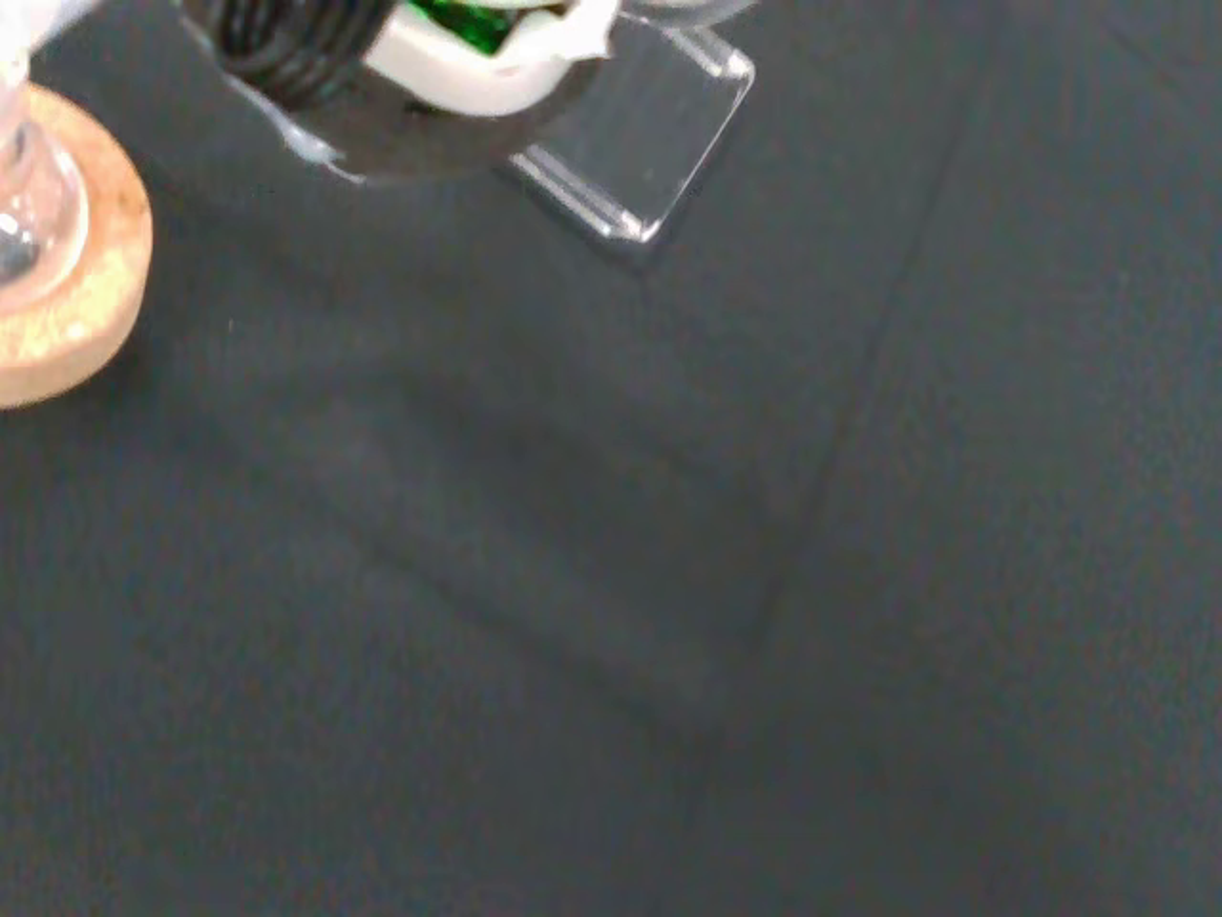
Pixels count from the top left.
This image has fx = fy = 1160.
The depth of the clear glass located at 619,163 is 40 centimeters.
